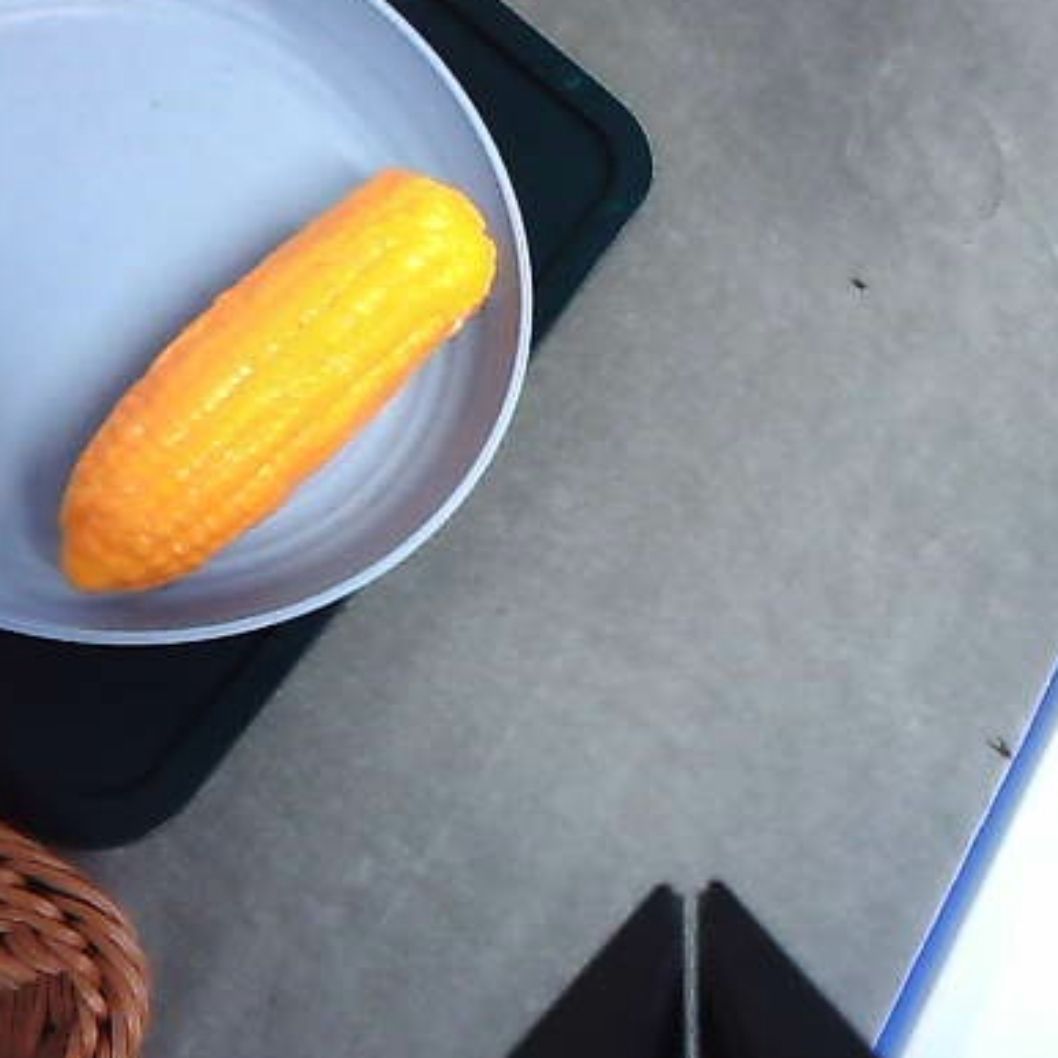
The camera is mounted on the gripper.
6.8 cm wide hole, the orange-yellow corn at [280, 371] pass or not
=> yes
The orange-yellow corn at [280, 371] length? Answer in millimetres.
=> Maybe 139 mm.
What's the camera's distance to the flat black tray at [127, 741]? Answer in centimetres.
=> Roughly 31.9 cm from the viewpoint.
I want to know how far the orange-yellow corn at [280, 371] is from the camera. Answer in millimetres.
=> The camera is 303 mm from the orange-yellow corn at [280, 371].
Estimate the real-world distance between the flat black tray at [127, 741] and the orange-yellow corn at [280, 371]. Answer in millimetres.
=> Somewhere around 103 mm.
